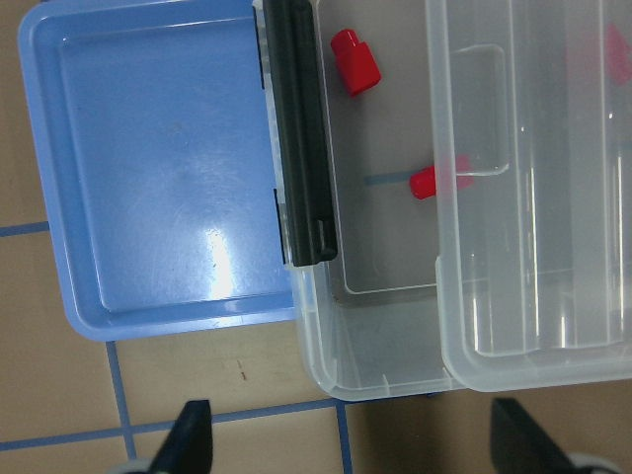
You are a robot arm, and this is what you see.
Which way should the end effector shift to line up with the red block located at [356, 64], left or right?
(A) left (B) right
B
Which way should the end effector shift to line up with the blue tray located at [145, 94], left or right?
(A) right (B) left
B
Which vertical way does the arm shift, in its camera's picture, to aim straight at the blue tray located at [145, 94]?
(A) up (B) down
A
How much up or down, in gripper terms, separates the jaws' aim from the red block located at [356, 64]?
(A) down 0.192 meters (B) up 0.192 meters
B
